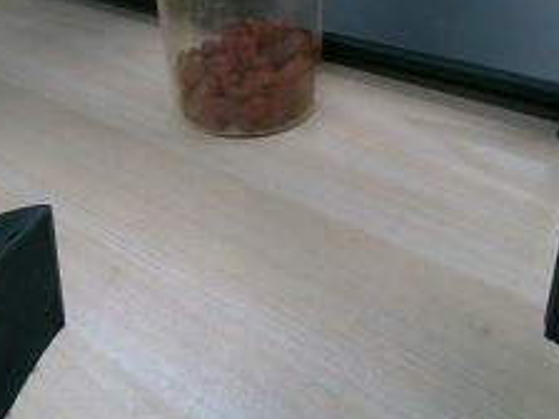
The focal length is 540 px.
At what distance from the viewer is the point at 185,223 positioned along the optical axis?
18.5 cm

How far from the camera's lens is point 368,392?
5.44 inches

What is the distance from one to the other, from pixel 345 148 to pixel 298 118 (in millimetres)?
25

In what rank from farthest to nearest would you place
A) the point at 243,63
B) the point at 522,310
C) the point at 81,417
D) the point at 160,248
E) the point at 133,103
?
the point at 133,103 > the point at 243,63 > the point at 160,248 > the point at 522,310 > the point at 81,417

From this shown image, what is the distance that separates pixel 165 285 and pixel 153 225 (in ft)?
0.089

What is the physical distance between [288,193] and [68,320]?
0.085 m

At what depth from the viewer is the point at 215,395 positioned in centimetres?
13.8

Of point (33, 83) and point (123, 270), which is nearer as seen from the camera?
point (123, 270)

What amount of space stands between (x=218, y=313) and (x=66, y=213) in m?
0.073

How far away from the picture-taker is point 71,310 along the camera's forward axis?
0.158 meters

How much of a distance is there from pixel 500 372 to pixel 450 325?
1.7 cm

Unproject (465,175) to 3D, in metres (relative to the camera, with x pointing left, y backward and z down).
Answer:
(-0.067, -0.200, -0.012)

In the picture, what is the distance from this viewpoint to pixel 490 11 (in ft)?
0.936

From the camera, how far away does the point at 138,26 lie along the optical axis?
0.307 m

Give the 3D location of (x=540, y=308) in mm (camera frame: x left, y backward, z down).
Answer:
(-73, -156, 28)

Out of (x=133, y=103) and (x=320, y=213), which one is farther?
(x=133, y=103)

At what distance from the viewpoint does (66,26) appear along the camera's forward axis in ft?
1.018

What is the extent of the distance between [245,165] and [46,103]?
108 millimetres

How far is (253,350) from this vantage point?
0.148 m

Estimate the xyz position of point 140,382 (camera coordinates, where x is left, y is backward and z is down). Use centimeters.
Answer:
(3.6, -14.0, 4.5)

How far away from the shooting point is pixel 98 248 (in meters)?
0.177

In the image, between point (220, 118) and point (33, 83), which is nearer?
point (220, 118)

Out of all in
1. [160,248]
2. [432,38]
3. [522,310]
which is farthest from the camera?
[432,38]
